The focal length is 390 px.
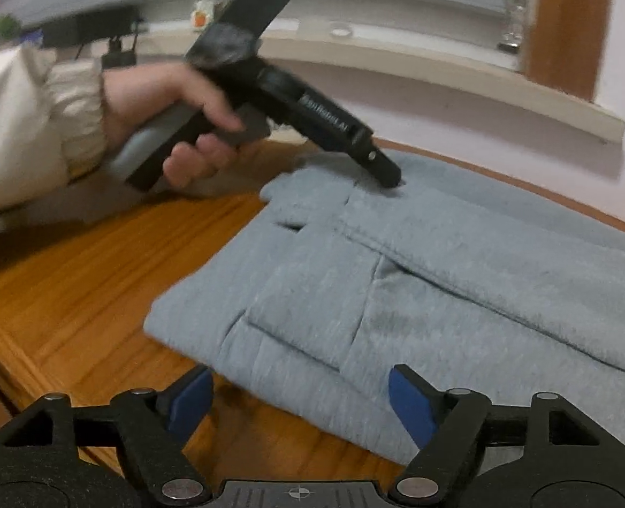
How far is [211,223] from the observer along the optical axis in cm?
27.6

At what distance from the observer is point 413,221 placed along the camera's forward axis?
10.32 inches

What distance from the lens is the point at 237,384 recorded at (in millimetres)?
162

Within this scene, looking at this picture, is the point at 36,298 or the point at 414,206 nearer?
the point at 36,298

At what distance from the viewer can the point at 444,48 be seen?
42.6cm

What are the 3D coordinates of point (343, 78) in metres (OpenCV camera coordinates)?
(0.040, -0.216, 0.460)

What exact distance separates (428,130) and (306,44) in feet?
0.578

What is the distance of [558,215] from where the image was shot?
0.298 metres

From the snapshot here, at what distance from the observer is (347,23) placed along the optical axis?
1.492ft

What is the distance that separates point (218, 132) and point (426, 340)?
20.1cm

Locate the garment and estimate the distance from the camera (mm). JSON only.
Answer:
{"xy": [480, 283], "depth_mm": 209}

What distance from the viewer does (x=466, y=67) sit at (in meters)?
0.368

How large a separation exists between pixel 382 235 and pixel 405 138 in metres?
0.273

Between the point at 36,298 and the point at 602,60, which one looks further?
the point at 602,60

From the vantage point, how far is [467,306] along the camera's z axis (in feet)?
0.653

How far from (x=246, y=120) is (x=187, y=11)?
359 millimetres

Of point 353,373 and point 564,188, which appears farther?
point 564,188

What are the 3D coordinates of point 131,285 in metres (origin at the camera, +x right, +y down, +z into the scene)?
(-0.105, 0.017, 0.216)
